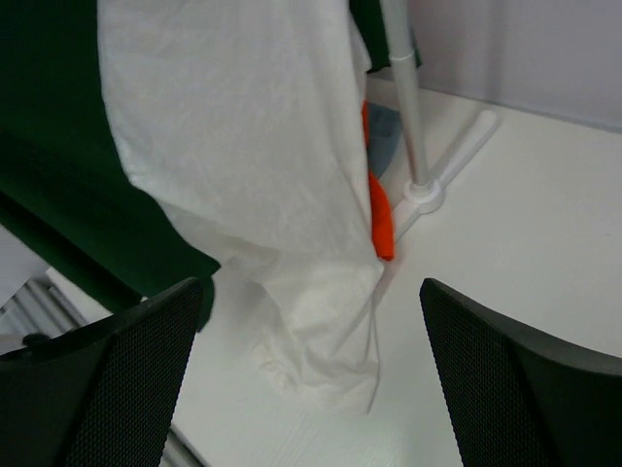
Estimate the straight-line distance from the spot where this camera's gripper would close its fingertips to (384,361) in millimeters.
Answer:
372

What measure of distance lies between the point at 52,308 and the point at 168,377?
74.0 centimetres

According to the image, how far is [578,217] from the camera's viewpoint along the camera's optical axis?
50.3cm

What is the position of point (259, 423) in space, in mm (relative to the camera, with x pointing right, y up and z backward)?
(-71, -241, -486)

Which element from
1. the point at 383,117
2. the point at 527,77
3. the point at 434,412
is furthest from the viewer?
the point at 383,117

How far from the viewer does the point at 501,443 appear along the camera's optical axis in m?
0.085

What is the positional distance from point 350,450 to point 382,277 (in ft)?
0.733

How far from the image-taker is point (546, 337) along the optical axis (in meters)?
0.085

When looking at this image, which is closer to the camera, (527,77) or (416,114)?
(416,114)

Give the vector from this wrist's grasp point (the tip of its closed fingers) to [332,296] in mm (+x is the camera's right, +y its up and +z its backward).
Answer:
(24, -63, -356)

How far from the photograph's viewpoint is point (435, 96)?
2.276 feet

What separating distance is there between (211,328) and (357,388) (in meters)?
0.243

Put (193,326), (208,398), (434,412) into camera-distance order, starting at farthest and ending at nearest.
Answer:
(208,398) > (434,412) > (193,326)

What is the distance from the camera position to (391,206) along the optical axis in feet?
1.957

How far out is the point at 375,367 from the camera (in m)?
0.480

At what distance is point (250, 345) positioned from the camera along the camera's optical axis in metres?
0.547

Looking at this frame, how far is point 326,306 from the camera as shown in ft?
1.638

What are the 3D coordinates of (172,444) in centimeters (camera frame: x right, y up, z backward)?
(-19.2, -27.9, -50.6)

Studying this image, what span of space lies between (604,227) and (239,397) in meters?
0.531

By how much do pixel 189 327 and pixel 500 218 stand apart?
0.508m

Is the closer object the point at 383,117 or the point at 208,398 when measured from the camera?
the point at 208,398

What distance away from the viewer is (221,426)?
0.499m

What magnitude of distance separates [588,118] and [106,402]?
0.718 meters

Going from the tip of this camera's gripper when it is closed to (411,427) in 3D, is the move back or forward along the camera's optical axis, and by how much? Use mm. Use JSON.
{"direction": "forward", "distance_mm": 284}

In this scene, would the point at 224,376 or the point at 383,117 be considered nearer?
the point at 224,376

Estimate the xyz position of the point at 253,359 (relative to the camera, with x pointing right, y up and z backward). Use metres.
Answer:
(-0.088, -0.174, -0.534)

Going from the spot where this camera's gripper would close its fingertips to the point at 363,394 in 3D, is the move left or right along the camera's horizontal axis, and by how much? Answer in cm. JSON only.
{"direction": "right", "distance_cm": 6.1}
